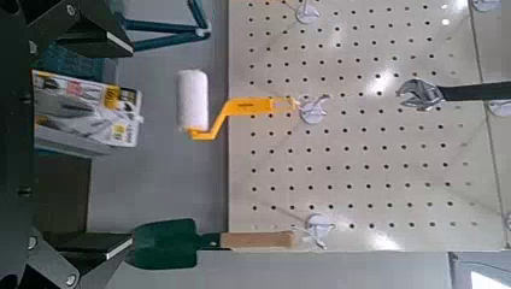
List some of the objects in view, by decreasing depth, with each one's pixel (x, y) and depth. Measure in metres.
- white hook: [312, 112]; 0.413 m
- white pegboard: [388, 175]; 0.392 m
- white hook: [317, 228]; 0.385 m
- yellow paint roller: [192, 84]; 0.330 m
- teal plastic basket: [56, 58]; 0.317 m

